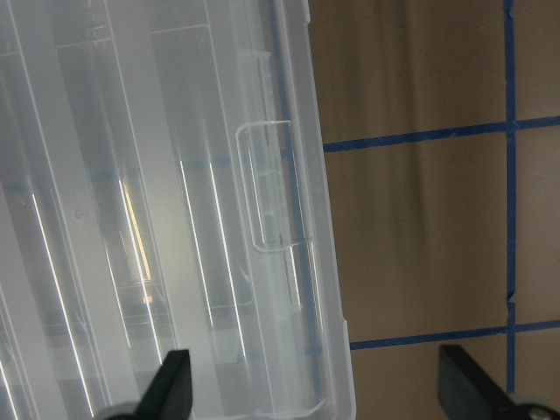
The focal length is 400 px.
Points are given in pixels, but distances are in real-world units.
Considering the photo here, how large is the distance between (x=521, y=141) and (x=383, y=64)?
0.566 feet

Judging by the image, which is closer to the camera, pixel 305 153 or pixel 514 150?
pixel 305 153

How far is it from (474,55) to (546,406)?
44.1 cm

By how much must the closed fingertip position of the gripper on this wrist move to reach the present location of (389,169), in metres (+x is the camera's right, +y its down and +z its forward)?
(0.104, -0.102, 0.286)

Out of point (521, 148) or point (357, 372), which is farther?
point (357, 372)

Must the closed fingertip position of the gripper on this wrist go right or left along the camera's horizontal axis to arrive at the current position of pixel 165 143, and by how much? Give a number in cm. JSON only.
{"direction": "left", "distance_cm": 11.6}

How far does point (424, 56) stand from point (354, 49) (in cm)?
7.3

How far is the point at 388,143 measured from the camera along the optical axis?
1.442 ft

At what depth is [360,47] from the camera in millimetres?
419

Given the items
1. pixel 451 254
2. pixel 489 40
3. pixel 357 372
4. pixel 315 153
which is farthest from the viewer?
pixel 357 372

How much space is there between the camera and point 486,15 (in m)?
0.41

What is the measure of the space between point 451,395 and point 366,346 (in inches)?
14.75

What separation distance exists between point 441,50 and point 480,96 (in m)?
0.07

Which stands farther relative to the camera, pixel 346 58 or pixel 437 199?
pixel 437 199

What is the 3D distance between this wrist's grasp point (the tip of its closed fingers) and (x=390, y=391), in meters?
0.40

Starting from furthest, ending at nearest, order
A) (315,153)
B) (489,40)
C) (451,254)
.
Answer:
(451,254), (489,40), (315,153)

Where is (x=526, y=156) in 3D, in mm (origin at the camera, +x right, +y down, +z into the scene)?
(264, -56, 441)

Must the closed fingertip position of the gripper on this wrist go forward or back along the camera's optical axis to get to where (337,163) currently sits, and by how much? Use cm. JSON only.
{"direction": "forward", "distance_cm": 28.4}

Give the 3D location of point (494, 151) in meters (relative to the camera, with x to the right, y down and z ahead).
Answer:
(0.228, -0.060, 0.440)

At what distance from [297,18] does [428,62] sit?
0.23 m

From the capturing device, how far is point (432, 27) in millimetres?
414

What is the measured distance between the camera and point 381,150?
441mm

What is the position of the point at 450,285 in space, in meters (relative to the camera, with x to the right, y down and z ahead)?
(0.193, 0.092, 0.474)

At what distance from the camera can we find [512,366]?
19.49 inches

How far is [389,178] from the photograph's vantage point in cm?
44.7

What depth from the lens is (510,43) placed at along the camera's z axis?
0.42 m

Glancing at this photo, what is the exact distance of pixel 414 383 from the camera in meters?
0.50
